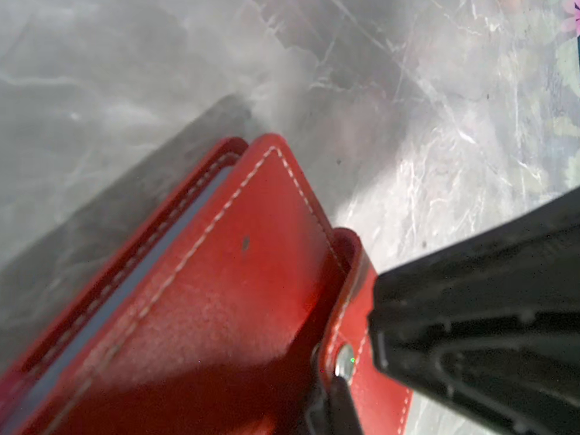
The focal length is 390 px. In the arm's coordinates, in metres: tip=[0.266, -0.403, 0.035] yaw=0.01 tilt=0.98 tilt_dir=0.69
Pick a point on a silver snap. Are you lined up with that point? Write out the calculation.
Silver snap: at (344, 361)
Spot straight below the gripper: (281, 371)
Gap right in the picture ≈ 0.001 m
Gap up in the picture ≈ 0.008 m
Picture right, in the arm's axes = (cos(yaw), sin(yaw)) = (cos(0.01), sin(0.01)) = (1.000, 0.010)
Picture up, in the arm's axes = (-sin(yaw), cos(yaw)) = (-0.010, 1.000)
Move = gap right × picture right + gap up × picture up = 0.001 × (1.000, 0.010) + 0.008 × (-0.010, 1.000) = (0.001, 0.008) m
New position = tip + move = (0.266, -0.403) + (0.001, 0.008) = (0.267, -0.395) m
Length of the move = √(0.001² + 0.008²) = 0.008 m
Lined up (within 0.02 m)? 0.008 < 0.02, so yes
